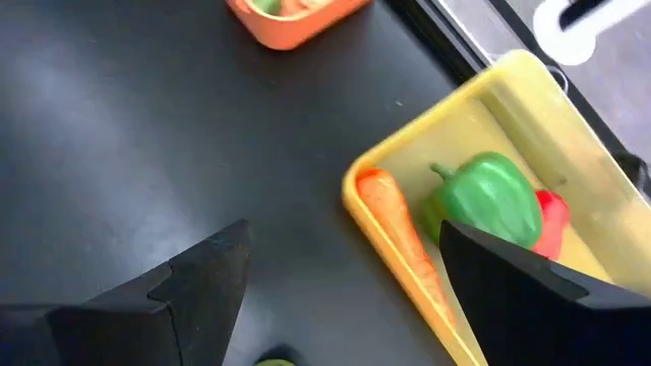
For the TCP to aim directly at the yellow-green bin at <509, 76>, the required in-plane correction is 14 cm to the right and 4 cm up.
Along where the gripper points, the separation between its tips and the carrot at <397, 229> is 12 cm.
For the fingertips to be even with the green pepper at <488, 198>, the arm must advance 11 cm.
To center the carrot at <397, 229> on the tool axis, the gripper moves 4 cm to the right and 6 cm down.
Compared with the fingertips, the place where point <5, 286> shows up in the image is lower.
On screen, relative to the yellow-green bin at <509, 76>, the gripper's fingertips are lower.
